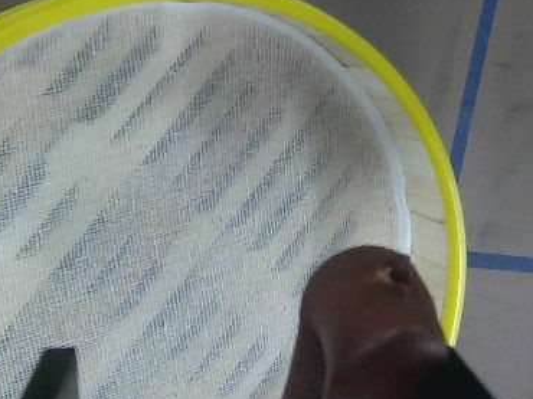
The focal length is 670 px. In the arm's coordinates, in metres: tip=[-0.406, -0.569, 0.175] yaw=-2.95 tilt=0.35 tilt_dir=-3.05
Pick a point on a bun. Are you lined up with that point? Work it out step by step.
Bun: at (362, 353)
Where the gripper would land: (145, 260)
Offset right in the picture ≈ 0.011 m
Offset up in the picture ≈ 0.018 m, after correcting for the viewing angle (in raw pixels, the point is below the landing spot)
Picture right, in the arm's axes = (cos(yaw), sin(yaw)) = (cos(-2.95), sin(-2.95)) = (-0.982, -0.190)
Picture up, in the arm's axes = (-sin(yaw), cos(yaw)) = (0.190, -0.982)
Move = offset right × picture right + offset up × picture up = 0.011 × (-0.982, -0.190) + 0.018 × (0.190, -0.982) = (-0.007, -0.020) m
Goal = tip + move = (-0.406, -0.569) + (-0.007, -0.020) = (-0.413, -0.589) m
Distance to move = √((-0.007)² + (-0.020)²) = 0.021 m
Lined up (within 0.02 m)? 0.021 ≥ 0.02, so no
